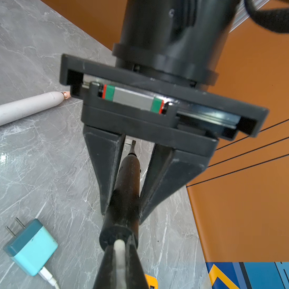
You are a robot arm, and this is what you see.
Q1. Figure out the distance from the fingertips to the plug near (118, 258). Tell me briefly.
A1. 0.014 m, roughly.

